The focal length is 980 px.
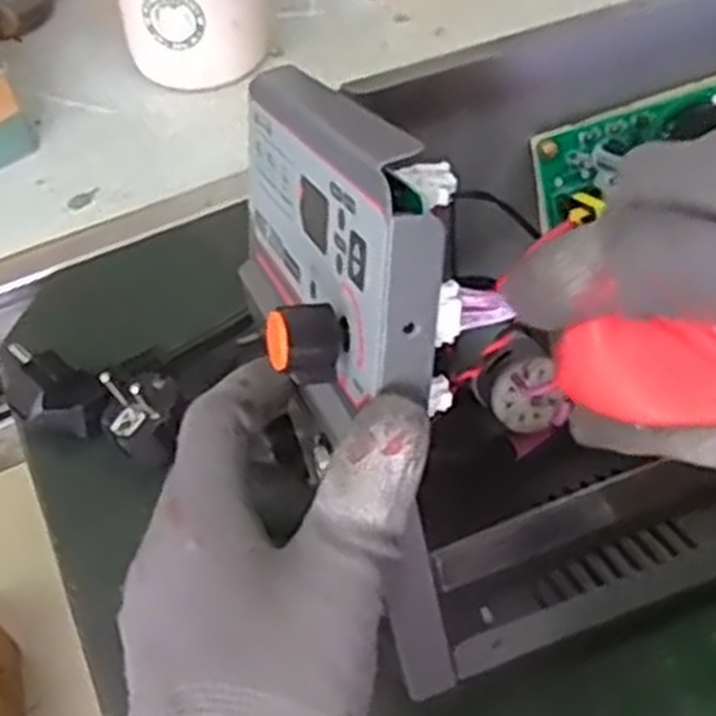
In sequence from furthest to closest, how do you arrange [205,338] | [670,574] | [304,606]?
[205,338]
[670,574]
[304,606]

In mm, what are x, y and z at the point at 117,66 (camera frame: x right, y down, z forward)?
(-161, -194, 639)

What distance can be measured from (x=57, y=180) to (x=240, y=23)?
5.88 inches

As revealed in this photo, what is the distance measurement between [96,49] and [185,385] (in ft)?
1.043

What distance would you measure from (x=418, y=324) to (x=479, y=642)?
0.113 metres

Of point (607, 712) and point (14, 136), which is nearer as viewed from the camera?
point (607, 712)

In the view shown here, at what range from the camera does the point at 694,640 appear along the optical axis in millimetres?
384

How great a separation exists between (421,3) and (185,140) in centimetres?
20.2

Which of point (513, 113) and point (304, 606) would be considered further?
point (513, 113)

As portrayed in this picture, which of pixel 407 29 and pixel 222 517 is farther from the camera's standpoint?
pixel 407 29

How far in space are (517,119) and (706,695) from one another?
22.3 cm

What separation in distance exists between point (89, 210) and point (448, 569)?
1.153ft

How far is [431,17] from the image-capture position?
65.8 cm

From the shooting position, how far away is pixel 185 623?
26.0 centimetres

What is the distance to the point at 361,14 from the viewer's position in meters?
0.660

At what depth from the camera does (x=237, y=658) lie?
24.5 centimetres

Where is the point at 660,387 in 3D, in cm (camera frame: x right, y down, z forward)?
(6.6, 0.6, 21.4)

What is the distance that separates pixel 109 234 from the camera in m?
0.549

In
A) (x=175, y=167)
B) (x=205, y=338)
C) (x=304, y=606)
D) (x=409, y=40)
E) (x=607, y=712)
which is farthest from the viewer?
(x=409, y=40)

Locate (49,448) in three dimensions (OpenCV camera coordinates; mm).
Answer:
(-142, 42, 448)

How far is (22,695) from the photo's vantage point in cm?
46.5

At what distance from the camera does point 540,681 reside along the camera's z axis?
370 millimetres

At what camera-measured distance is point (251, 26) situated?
1.992 feet
